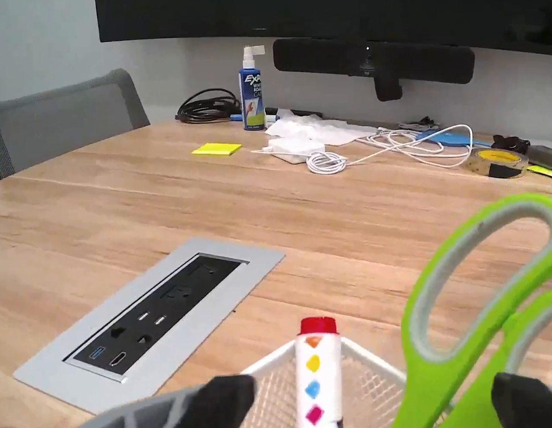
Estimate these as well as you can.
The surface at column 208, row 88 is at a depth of 132.1 cm.
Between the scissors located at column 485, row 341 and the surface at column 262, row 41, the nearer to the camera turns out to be the scissors located at column 485, row 341.
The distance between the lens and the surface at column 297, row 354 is 15.7 cm.
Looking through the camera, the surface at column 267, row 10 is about 102.6 cm away.
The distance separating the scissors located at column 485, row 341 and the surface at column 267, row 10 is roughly 105.0 cm.
